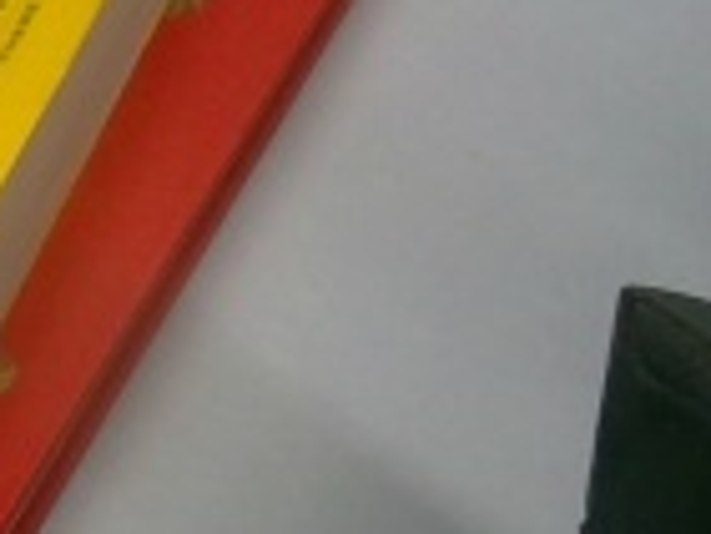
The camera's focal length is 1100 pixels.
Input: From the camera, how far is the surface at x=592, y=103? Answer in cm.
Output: 17.8
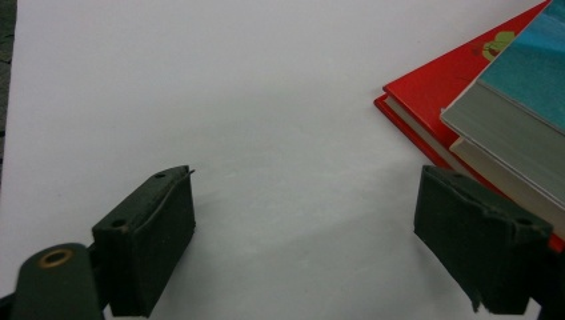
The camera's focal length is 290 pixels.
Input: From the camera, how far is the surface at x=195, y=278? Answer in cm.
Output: 9.5
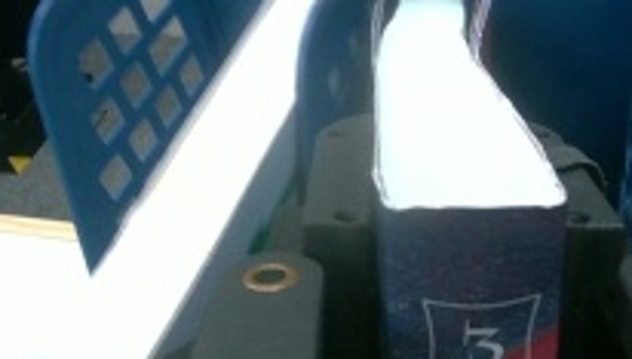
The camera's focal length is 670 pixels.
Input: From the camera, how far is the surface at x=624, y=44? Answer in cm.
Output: 21.3
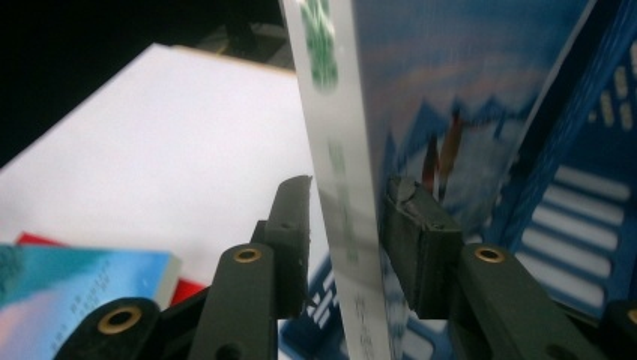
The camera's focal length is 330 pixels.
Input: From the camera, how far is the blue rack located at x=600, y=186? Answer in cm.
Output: 27.0
